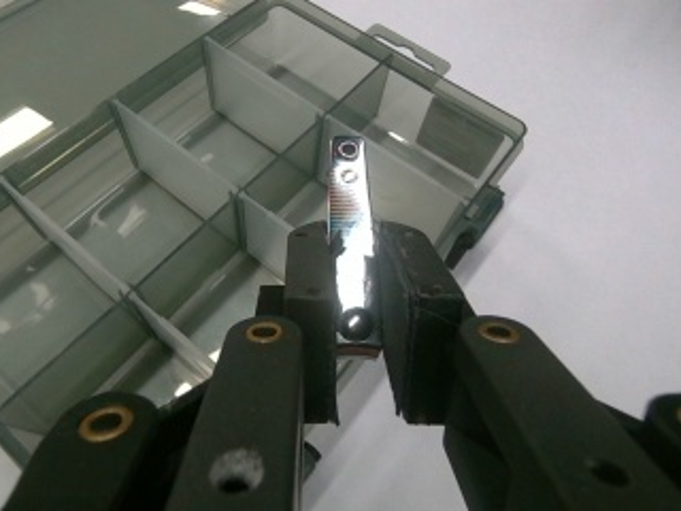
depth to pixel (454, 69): 10.4 in
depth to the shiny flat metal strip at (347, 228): 4.2 in
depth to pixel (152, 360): 6.5 in
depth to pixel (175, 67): 7.3 in
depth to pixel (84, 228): 7.3 in
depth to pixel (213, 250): 6.5 in
